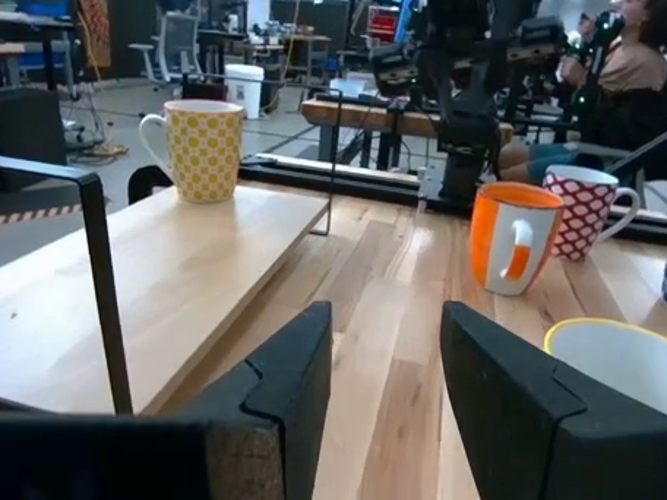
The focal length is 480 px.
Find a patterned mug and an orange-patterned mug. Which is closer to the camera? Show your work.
Patterned mug: at (588, 190), depth ≈ 56.1 cm
Orange-patterned mug: at (517, 209), depth ≈ 45.1 cm
Comparison: 45.1 < 56.1
Closer: orange-patterned mug
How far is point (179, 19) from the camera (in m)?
4.196
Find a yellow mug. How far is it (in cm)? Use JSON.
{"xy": [202, 122], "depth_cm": 50.4}
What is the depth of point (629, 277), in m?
0.575
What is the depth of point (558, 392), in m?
0.065
